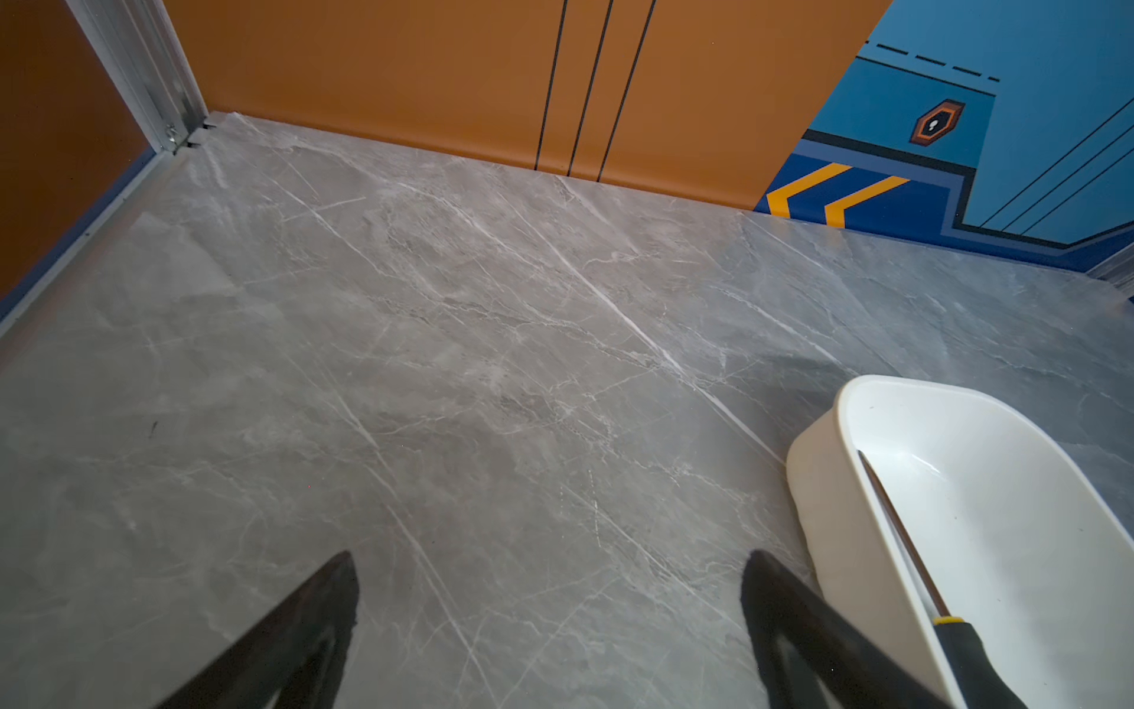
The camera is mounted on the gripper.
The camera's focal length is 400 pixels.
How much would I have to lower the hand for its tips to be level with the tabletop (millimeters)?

I'd estimate 121 millimeters.

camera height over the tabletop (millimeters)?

The camera is at 225 millimeters.

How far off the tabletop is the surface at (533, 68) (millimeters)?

It's 71 millimeters up.

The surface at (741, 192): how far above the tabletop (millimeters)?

It's 0 millimeters up.

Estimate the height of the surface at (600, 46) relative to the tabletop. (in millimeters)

It's 99 millimeters up.

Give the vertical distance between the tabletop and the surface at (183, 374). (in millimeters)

It's 0 millimeters up.

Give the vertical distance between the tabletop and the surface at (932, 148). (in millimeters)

Its height is 87 millimeters.

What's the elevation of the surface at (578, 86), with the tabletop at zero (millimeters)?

It's 66 millimeters up.

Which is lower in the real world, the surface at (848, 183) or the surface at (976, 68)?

It's the surface at (848, 183).

